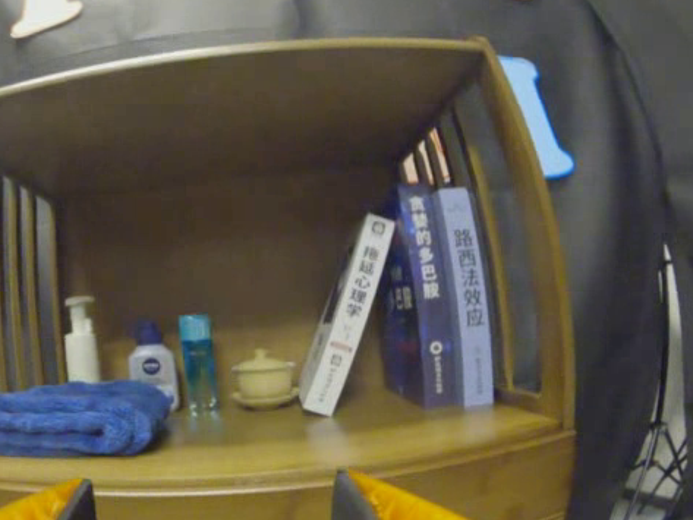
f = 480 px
the folded blue towel at (x=68, y=418) range from camera: 33.6 cm
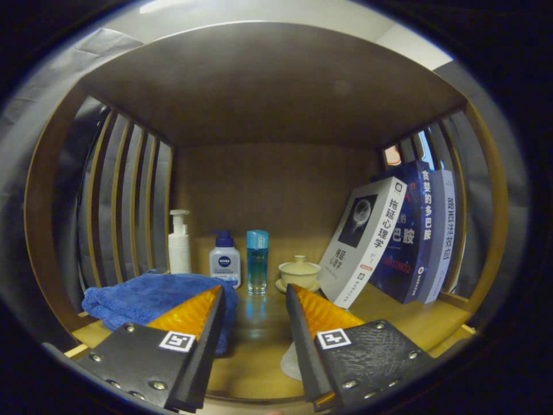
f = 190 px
the shelf board at (x=270, y=86) range from camera: 21.6 cm
